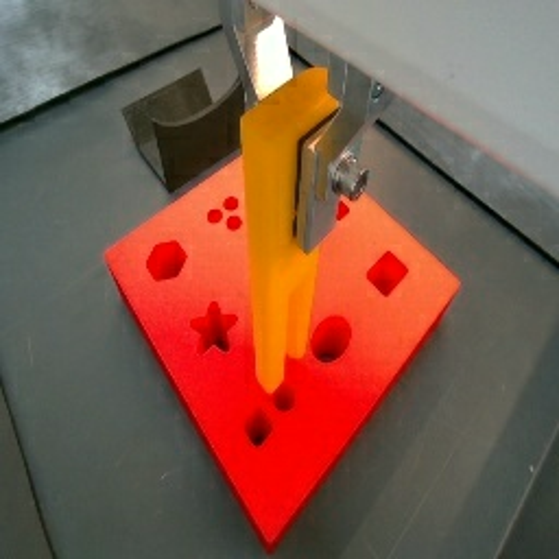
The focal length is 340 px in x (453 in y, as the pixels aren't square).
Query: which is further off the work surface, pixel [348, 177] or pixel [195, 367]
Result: pixel [348, 177]
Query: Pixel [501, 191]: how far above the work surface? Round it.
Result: 2 cm
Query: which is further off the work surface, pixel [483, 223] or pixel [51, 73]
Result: pixel [51, 73]
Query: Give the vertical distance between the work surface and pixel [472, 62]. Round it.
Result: 26 cm
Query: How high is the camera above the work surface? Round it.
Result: 29 cm
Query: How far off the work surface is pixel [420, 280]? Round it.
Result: 5 cm
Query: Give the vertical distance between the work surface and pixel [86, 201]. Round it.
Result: 0 cm
